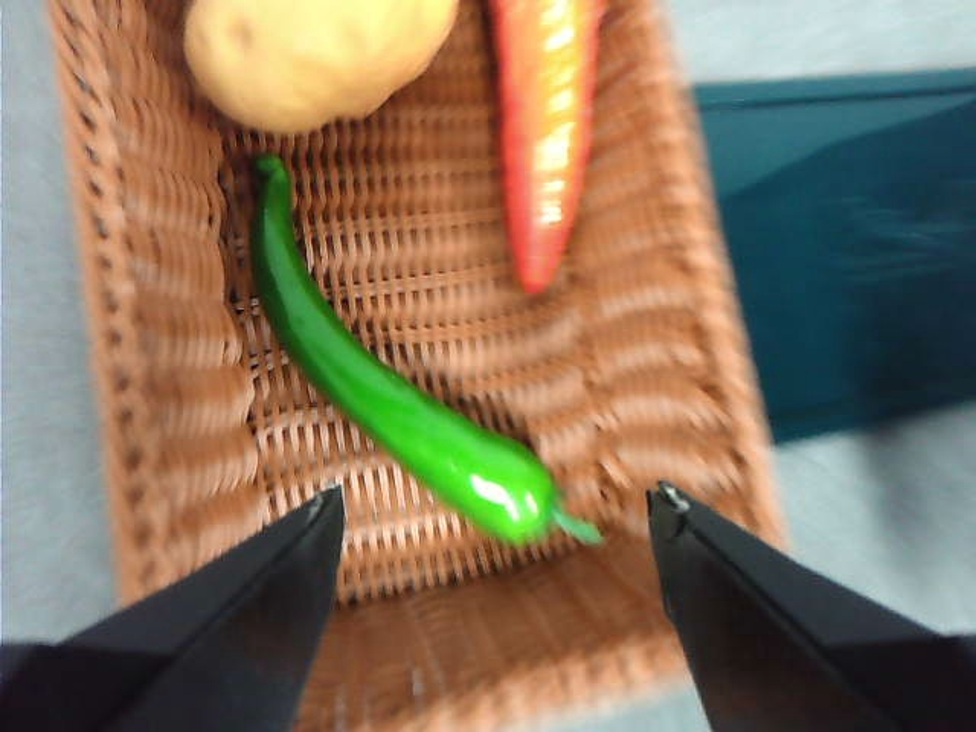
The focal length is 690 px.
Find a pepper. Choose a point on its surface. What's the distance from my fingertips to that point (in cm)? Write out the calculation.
Where the fingertips would meet: at (498, 507), depth ≈ 13.3 cm
Pepper: at (389, 406), depth ≈ 22.7 cm
Ahead = object depth − fingertip depth = 22.7 − 13.3 = 9.4 cm
Right of the fingertips ≈ -3.6 cm
Down from the fingertips ≈ -1.4 cm
Straight-line distance = √(ahead² + right² + down²) = √(9.4² + (-3.6)² + (-1.4)²) = 10.2 cm
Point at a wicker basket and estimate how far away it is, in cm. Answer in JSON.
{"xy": [673, 368], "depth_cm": 24.8}
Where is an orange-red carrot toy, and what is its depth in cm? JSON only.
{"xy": [543, 113], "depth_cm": 24.9}
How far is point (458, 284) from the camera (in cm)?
26.8
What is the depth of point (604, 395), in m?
0.271
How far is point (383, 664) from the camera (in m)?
0.212
